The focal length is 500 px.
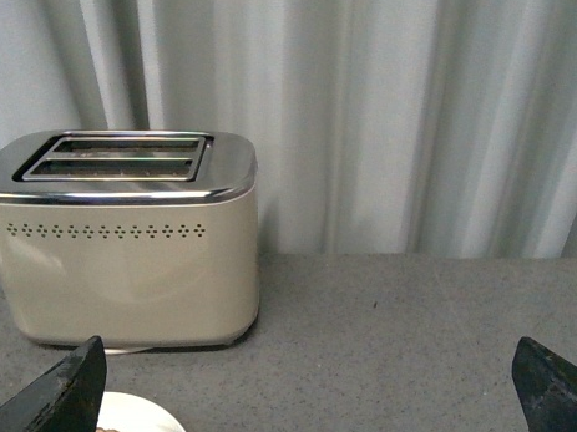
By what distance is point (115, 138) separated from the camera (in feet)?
1.638

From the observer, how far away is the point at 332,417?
42.4 cm

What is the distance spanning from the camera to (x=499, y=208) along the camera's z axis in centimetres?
64.9

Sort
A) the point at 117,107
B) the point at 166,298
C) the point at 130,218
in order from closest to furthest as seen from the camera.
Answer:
the point at 130,218 → the point at 166,298 → the point at 117,107

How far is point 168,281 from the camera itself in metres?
0.435

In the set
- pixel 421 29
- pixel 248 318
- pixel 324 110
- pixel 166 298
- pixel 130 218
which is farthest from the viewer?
pixel 324 110

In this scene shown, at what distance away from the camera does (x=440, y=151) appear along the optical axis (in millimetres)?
650

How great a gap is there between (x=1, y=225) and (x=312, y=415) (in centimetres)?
31.1

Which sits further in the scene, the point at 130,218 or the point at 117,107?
the point at 117,107

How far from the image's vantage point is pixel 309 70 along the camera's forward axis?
0.575 m

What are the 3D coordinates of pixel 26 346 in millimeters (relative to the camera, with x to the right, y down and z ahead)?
(-269, 134, 486)

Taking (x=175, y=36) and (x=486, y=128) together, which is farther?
(x=486, y=128)

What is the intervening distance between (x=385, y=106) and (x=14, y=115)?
425mm

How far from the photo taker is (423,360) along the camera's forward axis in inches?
19.28

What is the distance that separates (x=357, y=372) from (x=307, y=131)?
0.954 feet

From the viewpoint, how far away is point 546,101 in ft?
1.989

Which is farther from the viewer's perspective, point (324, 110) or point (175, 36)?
point (324, 110)

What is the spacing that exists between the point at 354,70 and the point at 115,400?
0.441 m

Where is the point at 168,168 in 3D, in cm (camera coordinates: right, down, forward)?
(-10.6, -4.2, 43.7)

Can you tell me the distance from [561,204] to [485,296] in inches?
6.34

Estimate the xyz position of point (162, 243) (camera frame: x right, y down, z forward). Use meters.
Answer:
(-0.107, 0.023, 0.414)

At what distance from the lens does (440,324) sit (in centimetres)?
54.0

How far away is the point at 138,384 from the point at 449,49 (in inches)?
19.20
